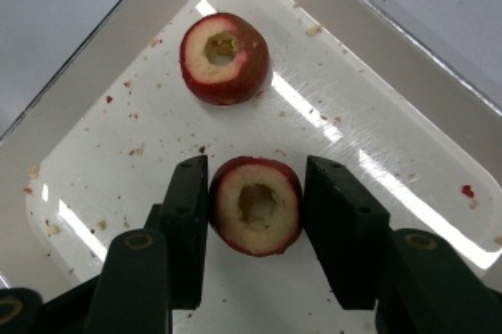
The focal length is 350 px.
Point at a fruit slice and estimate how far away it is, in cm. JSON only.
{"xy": [223, 47], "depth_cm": 11.1}
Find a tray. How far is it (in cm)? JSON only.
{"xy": [362, 103], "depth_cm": 11.4}
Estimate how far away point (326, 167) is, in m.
0.087
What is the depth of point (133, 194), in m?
0.130
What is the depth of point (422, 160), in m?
0.109
